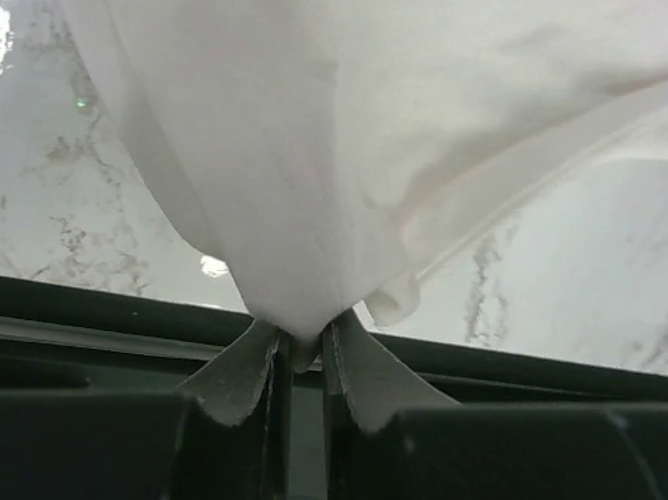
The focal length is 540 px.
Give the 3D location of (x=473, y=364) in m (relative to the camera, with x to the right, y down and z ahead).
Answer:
(0.072, 0.059, 0.280)

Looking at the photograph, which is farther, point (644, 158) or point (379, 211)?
point (644, 158)

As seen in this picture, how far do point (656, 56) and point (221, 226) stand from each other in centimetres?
18.4

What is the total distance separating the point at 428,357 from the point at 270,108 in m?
0.151

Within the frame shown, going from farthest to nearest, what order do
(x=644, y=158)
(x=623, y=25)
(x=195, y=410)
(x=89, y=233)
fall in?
(x=644, y=158) > (x=623, y=25) > (x=89, y=233) > (x=195, y=410)

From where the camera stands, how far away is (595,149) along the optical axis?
221 millimetres

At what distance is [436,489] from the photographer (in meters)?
0.036

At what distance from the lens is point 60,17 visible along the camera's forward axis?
144 mm

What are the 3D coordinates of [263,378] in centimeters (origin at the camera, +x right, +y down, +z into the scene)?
(-1.1, 2.1, 8.7)

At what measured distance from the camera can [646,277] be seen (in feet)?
0.948

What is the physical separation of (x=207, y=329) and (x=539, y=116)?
15.7 centimetres

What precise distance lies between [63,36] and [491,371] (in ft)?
0.812

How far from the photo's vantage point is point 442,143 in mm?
204

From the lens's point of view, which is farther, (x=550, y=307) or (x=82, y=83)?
(x=550, y=307)

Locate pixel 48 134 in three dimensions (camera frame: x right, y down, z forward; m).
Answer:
(-0.087, -0.035, 0.158)

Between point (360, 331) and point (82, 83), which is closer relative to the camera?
point (360, 331)

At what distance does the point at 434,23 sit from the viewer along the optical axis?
18.0 centimetres

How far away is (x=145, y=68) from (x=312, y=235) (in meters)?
0.074

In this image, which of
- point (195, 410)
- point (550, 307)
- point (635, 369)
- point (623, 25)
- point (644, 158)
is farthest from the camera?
point (635, 369)

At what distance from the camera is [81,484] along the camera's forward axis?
0.100ft

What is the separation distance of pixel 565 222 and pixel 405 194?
8.8 centimetres

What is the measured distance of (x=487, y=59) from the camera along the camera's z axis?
0.634ft

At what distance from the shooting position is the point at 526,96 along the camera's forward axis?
0.205 metres
